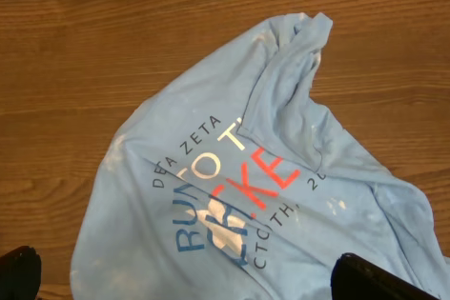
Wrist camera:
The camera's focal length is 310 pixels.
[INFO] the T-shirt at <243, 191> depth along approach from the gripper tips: 243mm.
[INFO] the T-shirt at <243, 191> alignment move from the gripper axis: Right 65mm, down 131mm.
